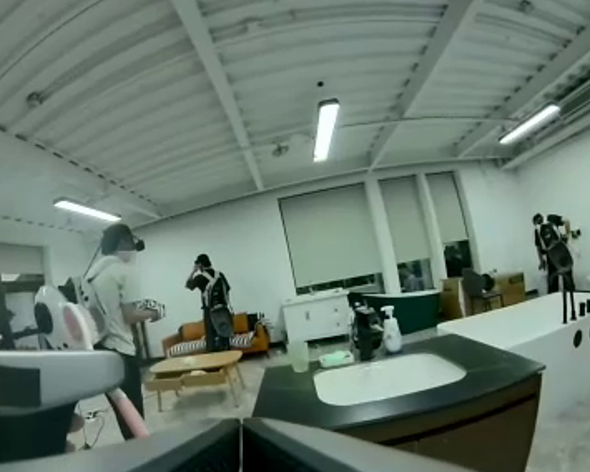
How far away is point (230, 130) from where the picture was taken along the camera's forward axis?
9.096ft

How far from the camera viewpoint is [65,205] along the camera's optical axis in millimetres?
2220

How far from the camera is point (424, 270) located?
443.9 cm

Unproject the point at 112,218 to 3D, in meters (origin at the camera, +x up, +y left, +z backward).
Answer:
(0.373, 2.594, -3.074)

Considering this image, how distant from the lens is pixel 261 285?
4161 millimetres

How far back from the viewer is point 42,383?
0.223 feet

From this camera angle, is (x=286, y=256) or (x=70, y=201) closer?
(x=70, y=201)

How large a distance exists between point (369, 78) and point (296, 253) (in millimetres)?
2763

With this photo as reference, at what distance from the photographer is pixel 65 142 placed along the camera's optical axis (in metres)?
1.853

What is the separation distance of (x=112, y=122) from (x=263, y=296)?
326.6 centimetres

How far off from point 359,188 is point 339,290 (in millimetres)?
1845

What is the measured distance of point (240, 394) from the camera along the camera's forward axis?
212.2 cm

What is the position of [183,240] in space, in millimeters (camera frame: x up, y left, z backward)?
(-19, 1983, -4251)

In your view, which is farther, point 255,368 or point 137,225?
point 137,225

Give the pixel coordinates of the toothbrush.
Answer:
(128, 413)

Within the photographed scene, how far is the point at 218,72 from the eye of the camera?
1754 millimetres

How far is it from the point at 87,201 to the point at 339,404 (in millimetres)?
4203

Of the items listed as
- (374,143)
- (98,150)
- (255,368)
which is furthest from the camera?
(374,143)
